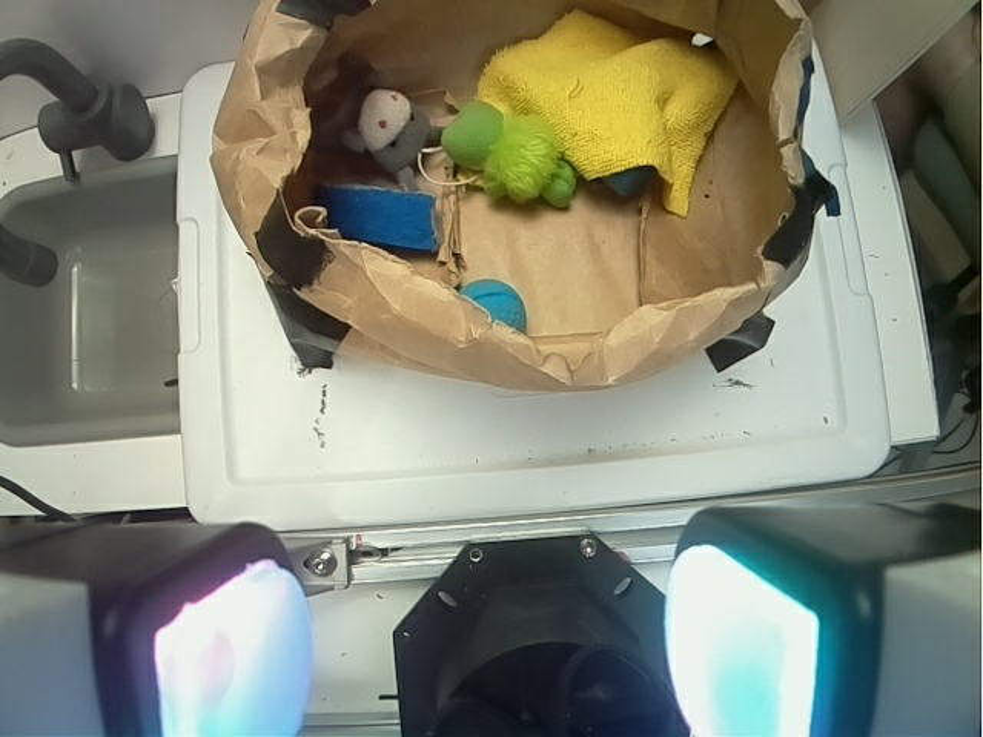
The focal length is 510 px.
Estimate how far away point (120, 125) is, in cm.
30.5
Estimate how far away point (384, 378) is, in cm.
29.1
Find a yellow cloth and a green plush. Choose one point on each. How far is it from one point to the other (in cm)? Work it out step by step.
Yellow cloth: pixel (630, 100), depth ≈ 25.1 cm
Green plush: pixel (513, 149), depth ≈ 25.8 cm
Gap across the image ≈ 6.4 cm
Depth gap = 25.8 − 25.1 = 0.7 cm
Distance = √(gap across the image² + depth gap²) = √(6.4² + 0.7²) = 6.4 cm
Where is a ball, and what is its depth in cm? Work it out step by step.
Position in the image: (493, 287)
Opposite edges: (474, 281), (526, 321)
Size in the image = √((526 − 474)² + (321 − 281)²) = 66 px
True size ≈ 3.4 cm
Distance = focal length × true size / size in the image = 510 × 3.4 / 66 = 26.3 cm
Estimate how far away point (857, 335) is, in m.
0.27
